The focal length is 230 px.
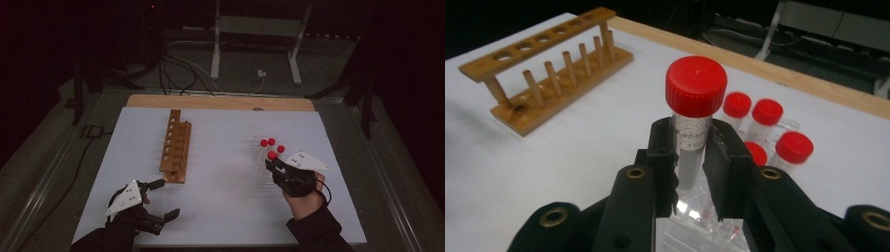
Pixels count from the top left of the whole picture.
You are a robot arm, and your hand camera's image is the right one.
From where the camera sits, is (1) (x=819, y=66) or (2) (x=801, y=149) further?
(1) (x=819, y=66)

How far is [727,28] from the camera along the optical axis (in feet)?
6.530

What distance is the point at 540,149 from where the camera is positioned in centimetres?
29.3

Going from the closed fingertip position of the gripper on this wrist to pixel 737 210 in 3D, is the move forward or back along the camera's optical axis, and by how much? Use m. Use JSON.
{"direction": "back", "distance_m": 0.033}

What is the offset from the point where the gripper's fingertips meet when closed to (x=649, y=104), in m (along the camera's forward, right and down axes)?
(0.247, -0.037, -0.040)

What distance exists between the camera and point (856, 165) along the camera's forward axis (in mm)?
294

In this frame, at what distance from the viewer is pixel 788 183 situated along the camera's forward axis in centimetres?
6.5

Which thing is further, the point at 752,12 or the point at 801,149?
the point at 752,12

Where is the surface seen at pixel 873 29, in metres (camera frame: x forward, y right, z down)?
(1.299, 1.181, -0.549)

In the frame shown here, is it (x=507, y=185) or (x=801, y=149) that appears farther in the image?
(x=507, y=185)

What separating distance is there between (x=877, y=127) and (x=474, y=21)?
0.976 m

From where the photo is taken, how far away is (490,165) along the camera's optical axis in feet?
0.897

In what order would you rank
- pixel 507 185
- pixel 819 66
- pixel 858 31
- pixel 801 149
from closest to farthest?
1. pixel 801 149
2. pixel 507 185
3. pixel 858 31
4. pixel 819 66

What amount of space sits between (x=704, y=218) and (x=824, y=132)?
0.871 ft

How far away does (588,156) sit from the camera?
0.287 metres

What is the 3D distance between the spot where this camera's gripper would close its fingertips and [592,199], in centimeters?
18.0

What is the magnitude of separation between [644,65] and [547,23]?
0.995ft

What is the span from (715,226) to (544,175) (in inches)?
8.13

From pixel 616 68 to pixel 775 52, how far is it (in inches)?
65.96

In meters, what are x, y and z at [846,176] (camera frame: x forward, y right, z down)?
(0.281, 0.223, 0.064)

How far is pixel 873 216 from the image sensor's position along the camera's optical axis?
2.27 inches

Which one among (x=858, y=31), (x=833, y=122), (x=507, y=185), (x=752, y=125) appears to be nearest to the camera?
(x=752, y=125)

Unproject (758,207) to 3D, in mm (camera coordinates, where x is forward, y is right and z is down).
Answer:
(62, 25, 22)

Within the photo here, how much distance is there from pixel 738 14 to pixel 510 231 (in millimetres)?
2292

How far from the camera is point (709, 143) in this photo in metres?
0.092

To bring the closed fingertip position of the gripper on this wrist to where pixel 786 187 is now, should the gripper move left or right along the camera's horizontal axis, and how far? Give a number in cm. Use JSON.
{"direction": "right", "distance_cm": 2.4}

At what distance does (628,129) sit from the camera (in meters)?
0.322
